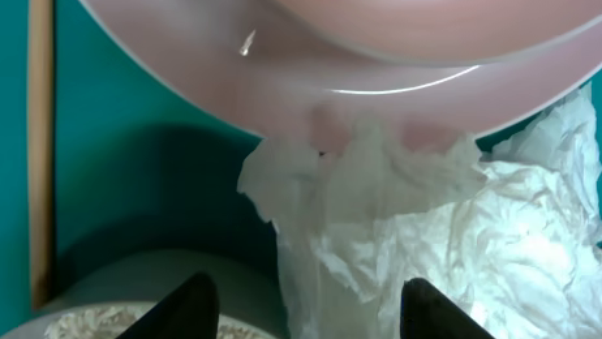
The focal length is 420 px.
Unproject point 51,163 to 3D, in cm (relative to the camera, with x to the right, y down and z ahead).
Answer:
(-8.5, -0.2, 14.5)

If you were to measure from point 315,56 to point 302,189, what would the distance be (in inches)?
1.88

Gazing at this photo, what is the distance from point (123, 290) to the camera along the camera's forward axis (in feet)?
0.429

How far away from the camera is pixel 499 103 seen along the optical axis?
0.123m

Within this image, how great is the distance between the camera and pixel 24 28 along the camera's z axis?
5.08 inches

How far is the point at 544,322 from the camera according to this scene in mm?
138

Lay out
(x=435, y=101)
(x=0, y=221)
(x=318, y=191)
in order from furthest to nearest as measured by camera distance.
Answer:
(x=0, y=221) → (x=435, y=101) → (x=318, y=191)

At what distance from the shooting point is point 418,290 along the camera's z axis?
87 millimetres

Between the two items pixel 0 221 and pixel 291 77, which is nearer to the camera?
pixel 291 77

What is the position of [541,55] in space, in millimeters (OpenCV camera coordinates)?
(72, -34, 123)

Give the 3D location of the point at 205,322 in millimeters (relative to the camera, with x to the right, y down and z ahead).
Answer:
(-20, 31, 89)

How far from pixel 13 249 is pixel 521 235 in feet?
0.567

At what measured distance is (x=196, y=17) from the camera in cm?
12.1

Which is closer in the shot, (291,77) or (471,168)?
(471,168)

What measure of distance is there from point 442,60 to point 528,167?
0.058m

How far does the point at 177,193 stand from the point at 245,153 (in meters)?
0.028

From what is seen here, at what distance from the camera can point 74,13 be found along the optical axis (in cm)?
12.9

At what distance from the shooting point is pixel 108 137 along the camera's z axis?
142 mm

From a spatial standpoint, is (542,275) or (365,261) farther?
(542,275)

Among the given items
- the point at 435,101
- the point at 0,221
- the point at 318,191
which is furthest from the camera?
the point at 0,221

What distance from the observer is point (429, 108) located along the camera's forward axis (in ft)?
0.417

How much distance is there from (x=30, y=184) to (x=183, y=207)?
0.169 feet

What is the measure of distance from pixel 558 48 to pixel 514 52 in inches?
1.96
